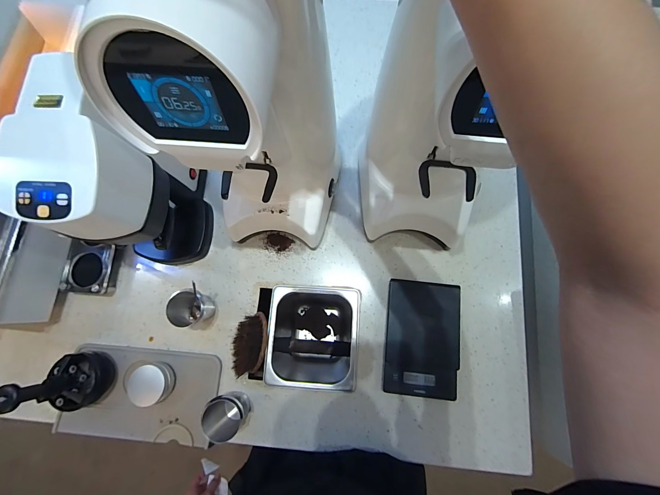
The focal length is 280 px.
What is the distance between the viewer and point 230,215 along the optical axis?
49.0 centimetres

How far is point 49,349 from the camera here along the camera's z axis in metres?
0.518

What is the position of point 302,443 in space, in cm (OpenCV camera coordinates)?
(-4.6, 32.3, 46.8)

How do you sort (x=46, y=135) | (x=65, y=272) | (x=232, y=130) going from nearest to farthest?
(x=232, y=130) → (x=46, y=135) → (x=65, y=272)

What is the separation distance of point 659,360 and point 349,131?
0.564 m

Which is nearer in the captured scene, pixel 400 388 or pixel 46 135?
pixel 46 135

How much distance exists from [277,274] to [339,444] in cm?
30.4

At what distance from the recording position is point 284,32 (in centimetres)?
23.4

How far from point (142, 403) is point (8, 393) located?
0.157m

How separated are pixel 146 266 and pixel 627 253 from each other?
63.1cm

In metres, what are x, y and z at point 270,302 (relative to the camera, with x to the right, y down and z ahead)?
(-0.109, 0.102, 0.522)

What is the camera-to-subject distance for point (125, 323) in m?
0.522

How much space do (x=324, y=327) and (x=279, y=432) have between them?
0.744 feet

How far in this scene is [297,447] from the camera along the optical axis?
0.466 m

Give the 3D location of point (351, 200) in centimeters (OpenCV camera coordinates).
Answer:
(4.1, -9.2, 55.7)

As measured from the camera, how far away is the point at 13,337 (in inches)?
20.14

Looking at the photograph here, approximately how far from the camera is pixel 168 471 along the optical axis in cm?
115.3

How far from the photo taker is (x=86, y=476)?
3.751ft

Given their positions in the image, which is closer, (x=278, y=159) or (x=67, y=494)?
(x=278, y=159)

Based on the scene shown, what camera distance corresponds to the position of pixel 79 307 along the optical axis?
1.727 feet

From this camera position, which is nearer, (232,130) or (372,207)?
(232,130)

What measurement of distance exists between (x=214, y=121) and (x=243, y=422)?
46.9cm

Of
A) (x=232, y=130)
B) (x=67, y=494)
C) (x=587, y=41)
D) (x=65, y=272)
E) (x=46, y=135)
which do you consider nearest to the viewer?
(x=587, y=41)
